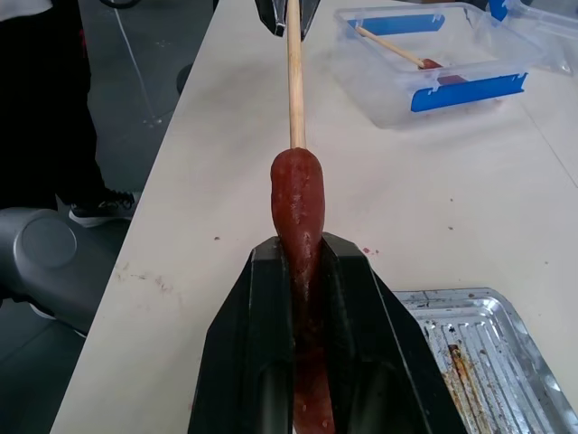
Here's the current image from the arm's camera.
[request] What's the z-distance of the spot at pixel 214,247 from the camera?
[reply] 24.1 cm
[request] Determine whether the spot at pixel 536,420 is positioned at a distance of less than 10 cm from the camera.
[reply] no
[request] Nearer to camera: the spot at pixel 519,388, or the spot at pixel 304,335?
[reply] the spot at pixel 304,335
[request] How far from the camera would you say the spot at pixel 376,253 is?
[reply] 25.5 cm
[request] What distance is there between the spot at pixel 536,420 and the spot at pixel 317,173?
[reply] 20.7 cm
[request] So how far away from us is the spot at pixel 317,173 in this picture?
[reply] 9.4 cm
[request] Estimate how far from the lens the spot at pixel 111,392 is.
[reply] 17.6 cm
